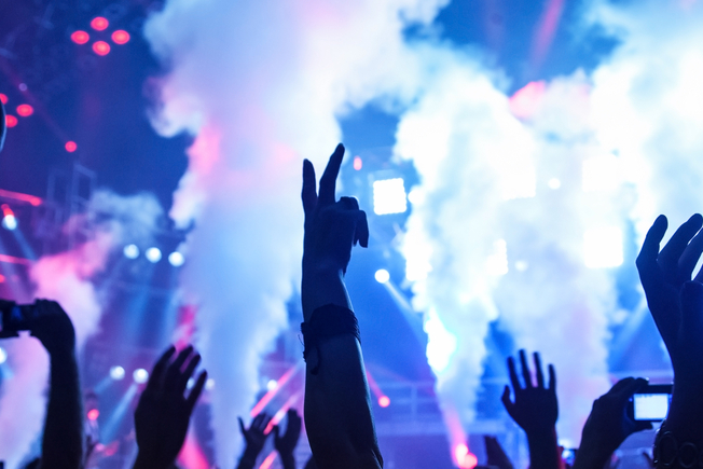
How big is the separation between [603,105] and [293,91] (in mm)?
8345

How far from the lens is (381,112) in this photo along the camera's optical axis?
2180cm

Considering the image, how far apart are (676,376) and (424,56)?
19482mm

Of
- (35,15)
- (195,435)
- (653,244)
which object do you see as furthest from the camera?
(195,435)

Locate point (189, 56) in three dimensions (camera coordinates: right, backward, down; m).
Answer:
(-4.17, -18.51, -4.57)

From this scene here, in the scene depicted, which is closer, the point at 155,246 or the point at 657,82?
the point at 657,82

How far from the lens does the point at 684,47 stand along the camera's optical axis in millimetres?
17790

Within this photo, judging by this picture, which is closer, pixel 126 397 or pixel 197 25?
pixel 197 25

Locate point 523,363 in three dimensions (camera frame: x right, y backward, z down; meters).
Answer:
(0.66, -2.69, 0.50)

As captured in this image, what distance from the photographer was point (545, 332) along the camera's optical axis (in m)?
18.8

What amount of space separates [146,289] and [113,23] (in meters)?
8.06

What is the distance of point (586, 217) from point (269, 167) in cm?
869

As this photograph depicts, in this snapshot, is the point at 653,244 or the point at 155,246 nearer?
the point at 653,244

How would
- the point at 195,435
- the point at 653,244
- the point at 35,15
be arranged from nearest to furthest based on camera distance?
the point at 653,244, the point at 35,15, the point at 195,435

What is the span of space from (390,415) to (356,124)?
356 inches

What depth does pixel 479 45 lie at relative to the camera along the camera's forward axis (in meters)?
20.3

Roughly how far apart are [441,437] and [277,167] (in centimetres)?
868

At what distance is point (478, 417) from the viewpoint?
1904 centimetres

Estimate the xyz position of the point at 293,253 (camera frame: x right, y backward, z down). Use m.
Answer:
(-1.66, -20.42, 0.57)

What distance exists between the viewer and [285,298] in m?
20.8

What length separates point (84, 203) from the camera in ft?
65.9

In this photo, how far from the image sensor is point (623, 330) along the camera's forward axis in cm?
1972

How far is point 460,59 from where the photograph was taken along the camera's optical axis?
20.4 meters
